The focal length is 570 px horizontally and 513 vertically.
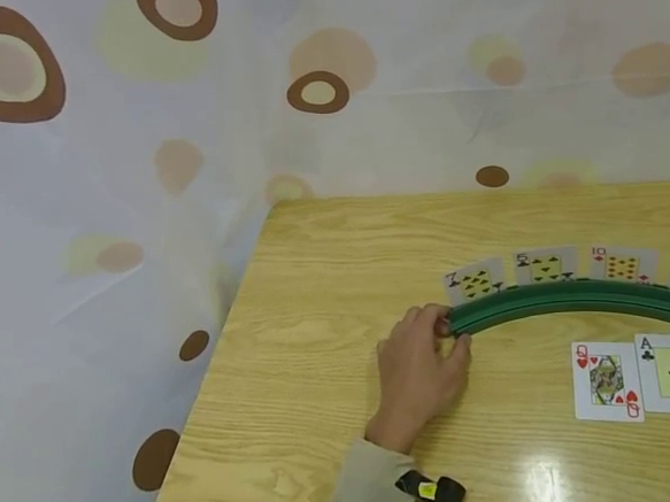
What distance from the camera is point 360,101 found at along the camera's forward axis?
2.209ft

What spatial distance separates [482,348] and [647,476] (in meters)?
0.202

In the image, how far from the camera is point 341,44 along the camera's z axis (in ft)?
1.973

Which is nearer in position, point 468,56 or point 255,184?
point 468,56

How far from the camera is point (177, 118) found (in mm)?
634

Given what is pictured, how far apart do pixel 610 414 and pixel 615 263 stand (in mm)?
159

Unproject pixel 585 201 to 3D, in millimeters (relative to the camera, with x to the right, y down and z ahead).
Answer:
(319, -69, 688)

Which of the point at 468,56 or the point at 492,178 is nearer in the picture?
the point at 468,56

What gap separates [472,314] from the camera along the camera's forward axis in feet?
2.011

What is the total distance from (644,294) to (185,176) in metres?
0.519

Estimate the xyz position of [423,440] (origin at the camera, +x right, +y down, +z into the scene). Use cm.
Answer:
(9.0, 20.7, 58.3)

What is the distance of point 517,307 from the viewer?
0.599 meters

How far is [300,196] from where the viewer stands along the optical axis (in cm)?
84.7

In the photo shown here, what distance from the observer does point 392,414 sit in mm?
533

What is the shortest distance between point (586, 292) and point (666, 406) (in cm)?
13.6

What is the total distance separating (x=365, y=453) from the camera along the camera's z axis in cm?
51.2

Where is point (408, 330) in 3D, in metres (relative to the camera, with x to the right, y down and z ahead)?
(0.076, 0.090, 0.594)

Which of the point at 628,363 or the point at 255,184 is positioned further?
the point at 255,184

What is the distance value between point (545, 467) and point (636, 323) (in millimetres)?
198

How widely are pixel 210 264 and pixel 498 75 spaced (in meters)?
0.432

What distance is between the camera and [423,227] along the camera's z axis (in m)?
0.746
